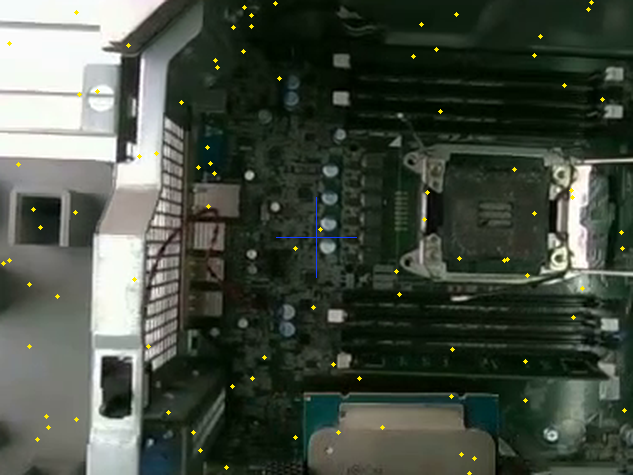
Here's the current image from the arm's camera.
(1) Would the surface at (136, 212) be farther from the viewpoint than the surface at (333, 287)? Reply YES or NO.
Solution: NO
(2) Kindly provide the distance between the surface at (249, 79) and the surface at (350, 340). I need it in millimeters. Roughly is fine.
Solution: About 152 millimeters
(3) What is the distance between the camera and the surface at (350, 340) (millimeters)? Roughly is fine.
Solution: About 360 millimeters
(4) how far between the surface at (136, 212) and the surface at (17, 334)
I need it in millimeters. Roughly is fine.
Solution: About 203 millimeters
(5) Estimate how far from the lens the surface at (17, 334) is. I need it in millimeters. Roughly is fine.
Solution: About 384 millimeters
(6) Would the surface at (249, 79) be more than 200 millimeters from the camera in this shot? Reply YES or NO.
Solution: YES
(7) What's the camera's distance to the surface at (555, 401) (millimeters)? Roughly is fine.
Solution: About 363 millimeters
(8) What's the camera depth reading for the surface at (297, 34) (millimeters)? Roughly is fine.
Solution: About 351 millimeters
